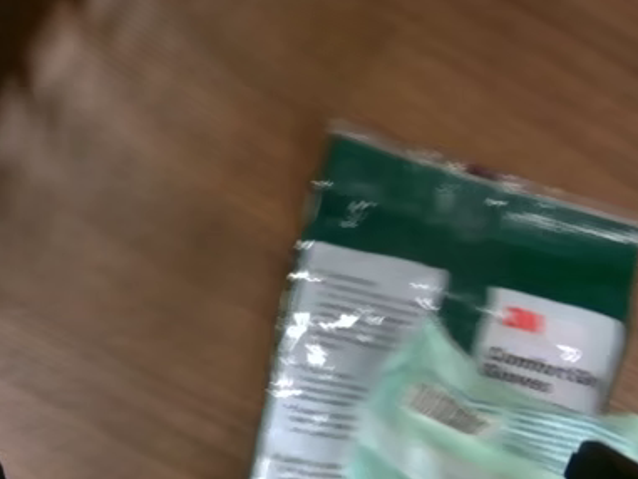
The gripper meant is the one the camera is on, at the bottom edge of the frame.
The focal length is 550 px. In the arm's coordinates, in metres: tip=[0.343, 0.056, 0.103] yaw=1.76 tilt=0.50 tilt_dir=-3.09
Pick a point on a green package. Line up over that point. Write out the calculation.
Green package: pixel (439, 240)
Where the gripper would land: (264, 381)
Gap right in the picture: about 0.069 m
Gap up in the picture: about 0.056 m
Picture right, in the arm's axes = (cos(yaw), sin(yaw)) = (cos(1.76), sin(1.76)) = (-0.188, 0.982)
Picture up, in the arm's axes = (-sin(yaw), cos(yaw)) = (-0.982, -0.188)
Move = gap right * picture right + gap up * picture up = 0.069 * (-0.188, 0.982) + 0.056 * (-0.982, -0.188) = (-0.068, 0.057) m
Goal = tip + move = (0.343, 0.056) + (-0.068, 0.057) = (0.275, 0.113) m
Length of the move = sqrt((-0.068)^2 + 0.057^2) = 0.089 m
Lined up already (within 0.02 m)? 0.089 >= 0.02, so no
